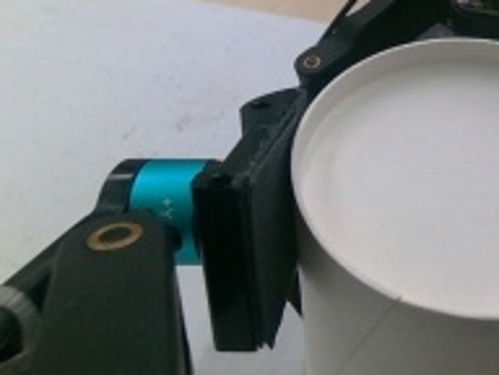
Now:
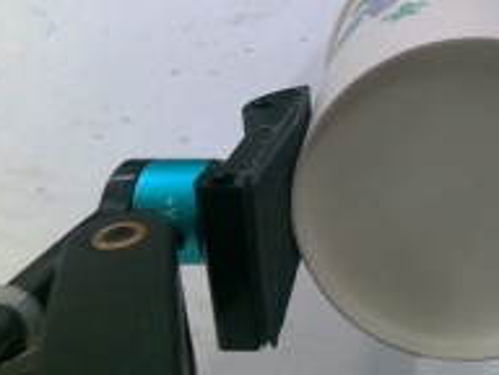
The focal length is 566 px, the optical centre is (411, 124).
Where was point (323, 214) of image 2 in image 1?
moved
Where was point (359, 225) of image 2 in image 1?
moved
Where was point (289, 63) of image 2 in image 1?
hidden
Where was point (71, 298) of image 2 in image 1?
on the gripper
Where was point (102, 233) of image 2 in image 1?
on the gripper
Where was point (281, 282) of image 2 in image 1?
on the gripper
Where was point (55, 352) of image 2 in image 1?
on the gripper
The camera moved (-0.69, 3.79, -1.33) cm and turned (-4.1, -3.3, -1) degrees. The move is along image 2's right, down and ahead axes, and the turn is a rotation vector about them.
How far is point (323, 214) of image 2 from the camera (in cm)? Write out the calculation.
Match in image 1: it moved, so can't triangulate
Depth by eye ~ 8.4 cm
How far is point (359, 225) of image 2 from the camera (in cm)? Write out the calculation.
Match in image 1: it moved, so can't triangulate
Depth by eye ~ 8.4 cm
